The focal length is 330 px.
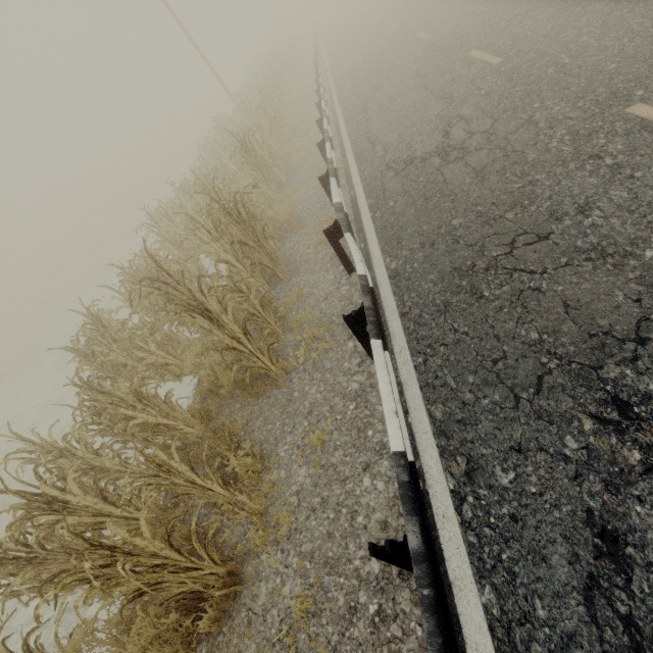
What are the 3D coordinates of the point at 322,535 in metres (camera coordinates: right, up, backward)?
(-0.03, -1.94, -3.04)

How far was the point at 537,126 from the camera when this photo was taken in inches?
194

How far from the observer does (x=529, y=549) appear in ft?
7.09

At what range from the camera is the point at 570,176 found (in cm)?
395

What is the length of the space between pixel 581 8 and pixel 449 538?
33.6ft

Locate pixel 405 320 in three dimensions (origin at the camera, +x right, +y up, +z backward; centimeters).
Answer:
(96, 7, -395)

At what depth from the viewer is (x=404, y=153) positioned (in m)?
6.67

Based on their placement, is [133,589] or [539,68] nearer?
[133,589]

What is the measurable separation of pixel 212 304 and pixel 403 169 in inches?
185

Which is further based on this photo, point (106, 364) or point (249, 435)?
point (106, 364)

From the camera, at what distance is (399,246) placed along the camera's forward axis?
489 cm

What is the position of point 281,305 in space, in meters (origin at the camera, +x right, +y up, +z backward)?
(-0.81, 0.37, -5.82)

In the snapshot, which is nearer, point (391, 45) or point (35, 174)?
point (391, 45)

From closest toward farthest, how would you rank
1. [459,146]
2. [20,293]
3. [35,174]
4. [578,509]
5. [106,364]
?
[578,509]
[459,146]
[106,364]
[20,293]
[35,174]

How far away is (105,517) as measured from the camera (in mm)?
3637

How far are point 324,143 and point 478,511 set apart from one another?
775 cm

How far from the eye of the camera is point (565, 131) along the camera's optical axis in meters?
4.51

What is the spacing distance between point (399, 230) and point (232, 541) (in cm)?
465

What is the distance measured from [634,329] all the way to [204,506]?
465 centimetres

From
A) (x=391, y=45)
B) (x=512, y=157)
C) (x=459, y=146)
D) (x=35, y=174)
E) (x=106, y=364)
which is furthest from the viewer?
(x=35, y=174)

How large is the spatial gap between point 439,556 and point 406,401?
130cm

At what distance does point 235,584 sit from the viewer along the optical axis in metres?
3.16

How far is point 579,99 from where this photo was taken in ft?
15.8
